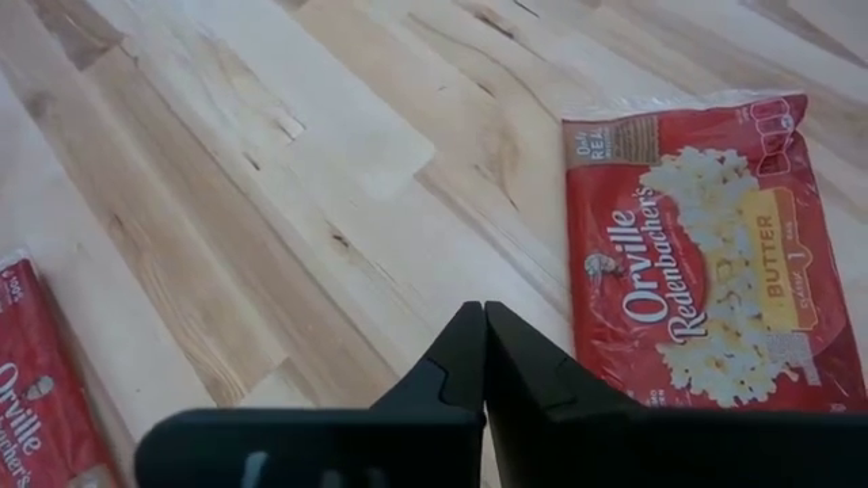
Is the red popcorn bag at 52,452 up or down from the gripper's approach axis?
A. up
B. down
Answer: B. down
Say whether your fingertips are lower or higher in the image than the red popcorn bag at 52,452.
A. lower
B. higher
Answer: B. higher
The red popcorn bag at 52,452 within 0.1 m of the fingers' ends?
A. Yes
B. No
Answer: B. No
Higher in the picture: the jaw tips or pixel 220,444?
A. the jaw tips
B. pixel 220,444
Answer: A. the jaw tips
